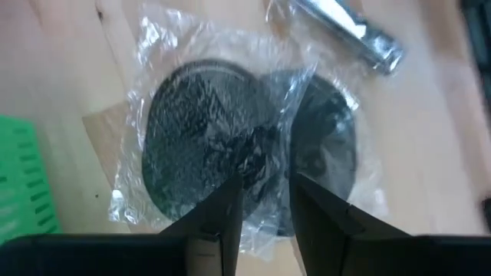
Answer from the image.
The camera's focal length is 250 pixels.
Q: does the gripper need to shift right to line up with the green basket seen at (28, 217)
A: No.
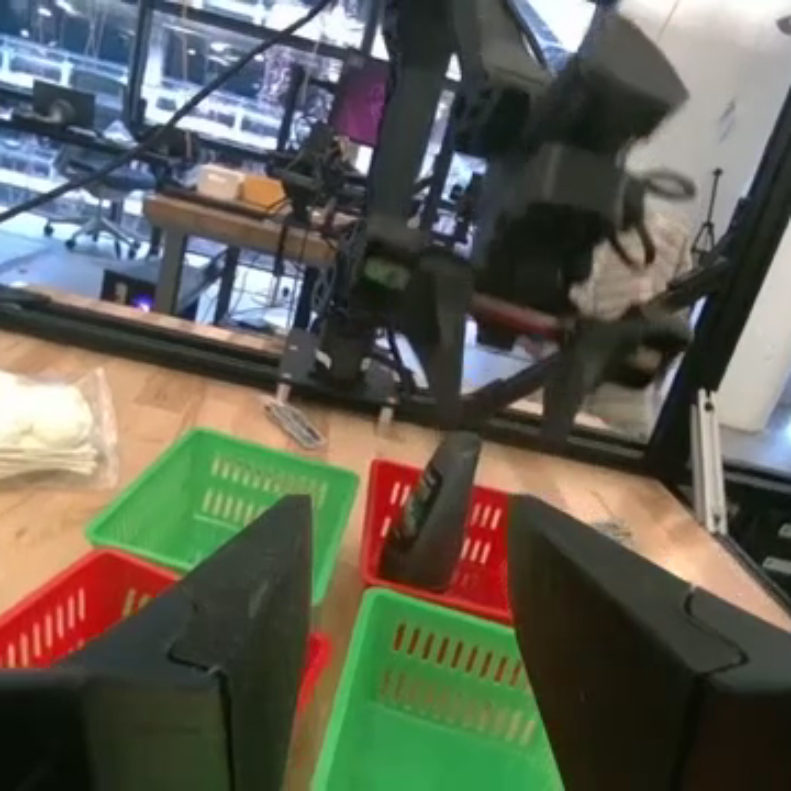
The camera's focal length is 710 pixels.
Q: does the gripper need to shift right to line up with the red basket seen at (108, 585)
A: No.
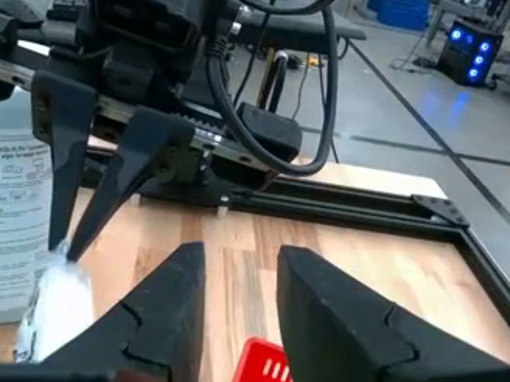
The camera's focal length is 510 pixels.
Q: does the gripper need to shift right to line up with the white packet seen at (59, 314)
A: No.
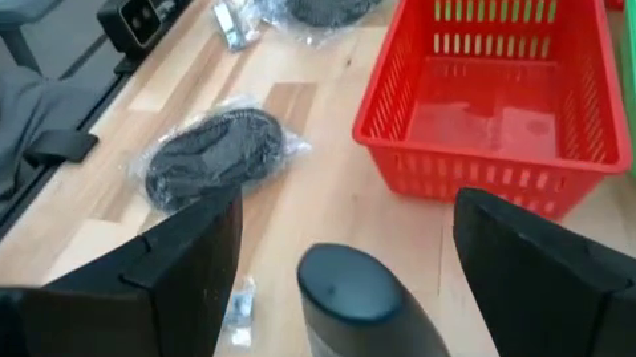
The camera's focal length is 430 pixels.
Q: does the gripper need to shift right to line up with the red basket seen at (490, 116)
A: Yes.
